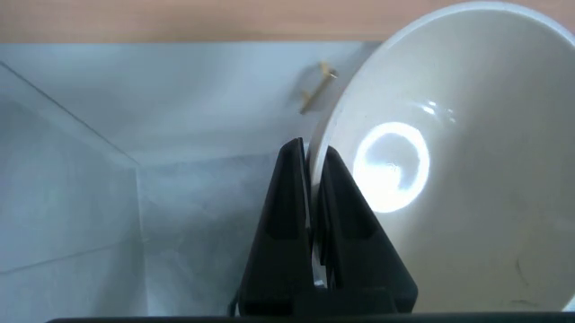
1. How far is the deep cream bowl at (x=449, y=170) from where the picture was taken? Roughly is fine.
Roughly 18 centimetres.
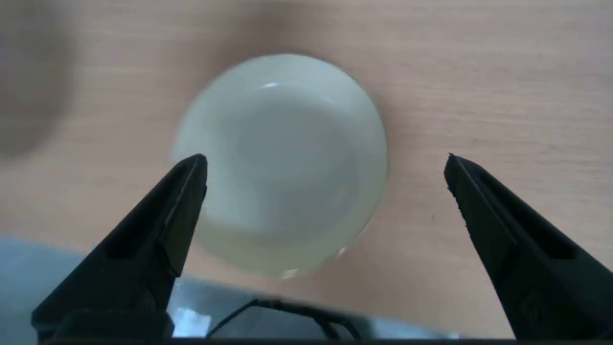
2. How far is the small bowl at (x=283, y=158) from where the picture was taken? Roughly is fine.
Roughly 21 centimetres.
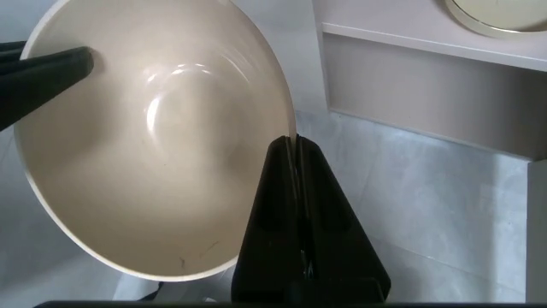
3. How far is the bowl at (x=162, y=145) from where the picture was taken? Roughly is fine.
Roughly 20 centimetres.
